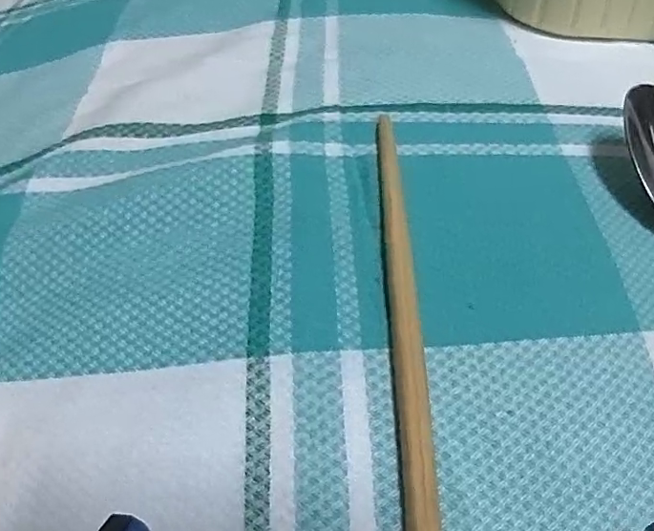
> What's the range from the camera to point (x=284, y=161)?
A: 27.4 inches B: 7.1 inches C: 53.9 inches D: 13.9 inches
B
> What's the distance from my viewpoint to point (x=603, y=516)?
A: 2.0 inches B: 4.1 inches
B
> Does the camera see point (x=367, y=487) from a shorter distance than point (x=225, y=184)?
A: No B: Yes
B
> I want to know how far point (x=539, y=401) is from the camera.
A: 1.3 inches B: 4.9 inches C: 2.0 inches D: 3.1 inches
B
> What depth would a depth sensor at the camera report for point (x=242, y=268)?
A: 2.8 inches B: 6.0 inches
B
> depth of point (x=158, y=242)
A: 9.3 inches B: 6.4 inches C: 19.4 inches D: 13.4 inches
B
